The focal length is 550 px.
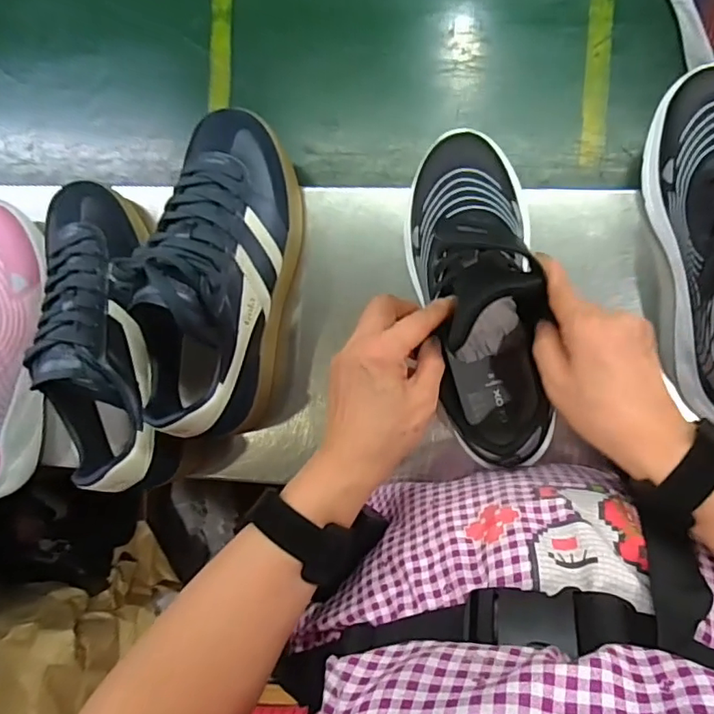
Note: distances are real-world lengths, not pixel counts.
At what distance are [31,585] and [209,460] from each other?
40.6 cm

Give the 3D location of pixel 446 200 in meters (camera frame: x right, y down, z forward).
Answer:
(0.070, -0.114, 0.417)

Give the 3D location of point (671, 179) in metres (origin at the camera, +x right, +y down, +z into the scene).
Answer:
(0.235, -0.130, 0.393)

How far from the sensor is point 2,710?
0.627 meters

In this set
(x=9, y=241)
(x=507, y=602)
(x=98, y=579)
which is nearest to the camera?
(x=507, y=602)

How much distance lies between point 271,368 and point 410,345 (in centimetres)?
19.8

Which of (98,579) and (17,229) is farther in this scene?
(98,579)

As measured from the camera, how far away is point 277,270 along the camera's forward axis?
0.486 m

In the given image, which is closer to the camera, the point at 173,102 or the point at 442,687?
the point at 442,687

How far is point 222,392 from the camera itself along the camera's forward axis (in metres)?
0.446

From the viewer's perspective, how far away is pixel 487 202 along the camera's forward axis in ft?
1.347

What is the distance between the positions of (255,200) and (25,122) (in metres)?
0.303

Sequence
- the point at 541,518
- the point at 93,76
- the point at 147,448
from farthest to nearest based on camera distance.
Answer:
the point at 93,76, the point at 147,448, the point at 541,518

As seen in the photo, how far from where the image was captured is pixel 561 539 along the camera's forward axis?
0.916 feet

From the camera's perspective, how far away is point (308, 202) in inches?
20.07

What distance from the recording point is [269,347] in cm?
49.9

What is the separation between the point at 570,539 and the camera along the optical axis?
277 millimetres

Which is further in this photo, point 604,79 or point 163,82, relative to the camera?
point 163,82

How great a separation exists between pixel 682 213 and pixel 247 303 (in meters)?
0.337

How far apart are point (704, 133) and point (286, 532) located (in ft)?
1.278

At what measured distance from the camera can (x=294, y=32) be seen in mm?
566

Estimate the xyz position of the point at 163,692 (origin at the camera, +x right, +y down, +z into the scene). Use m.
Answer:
(-0.097, 0.172, 0.277)

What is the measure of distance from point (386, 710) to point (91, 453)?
0.370m
